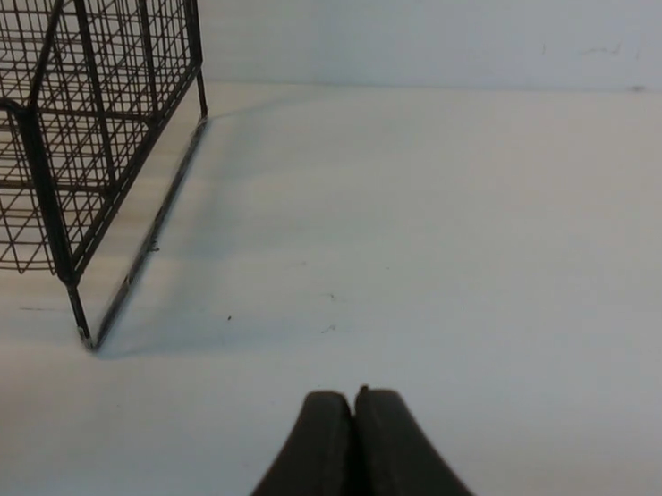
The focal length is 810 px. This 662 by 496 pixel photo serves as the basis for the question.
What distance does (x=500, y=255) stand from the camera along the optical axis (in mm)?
428

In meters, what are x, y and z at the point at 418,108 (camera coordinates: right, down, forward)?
(0.061, -0.098, 0.566)

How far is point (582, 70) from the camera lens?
0.57 metres

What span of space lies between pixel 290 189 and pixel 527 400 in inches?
7.87

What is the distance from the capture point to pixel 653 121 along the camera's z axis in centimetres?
54.6

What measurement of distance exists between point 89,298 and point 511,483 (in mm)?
216

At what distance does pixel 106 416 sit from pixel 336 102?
12.18 inches

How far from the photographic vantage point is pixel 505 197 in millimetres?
472

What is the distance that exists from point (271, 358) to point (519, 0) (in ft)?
1.05

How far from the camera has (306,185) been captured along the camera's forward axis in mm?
484

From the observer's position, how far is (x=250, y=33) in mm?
580

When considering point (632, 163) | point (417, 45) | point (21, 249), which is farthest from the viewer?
point (417, 45)

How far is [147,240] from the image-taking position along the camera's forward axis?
438mm

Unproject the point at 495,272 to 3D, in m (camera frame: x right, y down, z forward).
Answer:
(0.084, 0.012, 0.416)

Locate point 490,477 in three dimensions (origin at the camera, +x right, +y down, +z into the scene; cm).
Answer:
(6.1, 8.8, 31.2)

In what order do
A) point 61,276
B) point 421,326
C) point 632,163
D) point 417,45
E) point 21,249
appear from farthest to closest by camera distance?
point 417,45 → point 632,163 → point 21,249 → point 421,326 → point 61,276

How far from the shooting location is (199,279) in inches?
16.19

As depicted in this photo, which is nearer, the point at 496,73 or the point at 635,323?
the point at 635,323

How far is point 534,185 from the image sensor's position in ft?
1.58

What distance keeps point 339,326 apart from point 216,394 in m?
0.07

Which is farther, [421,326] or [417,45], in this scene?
[417,45]

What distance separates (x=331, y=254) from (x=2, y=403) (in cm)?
17.4

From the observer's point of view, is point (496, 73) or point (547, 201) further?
point (496, 73)
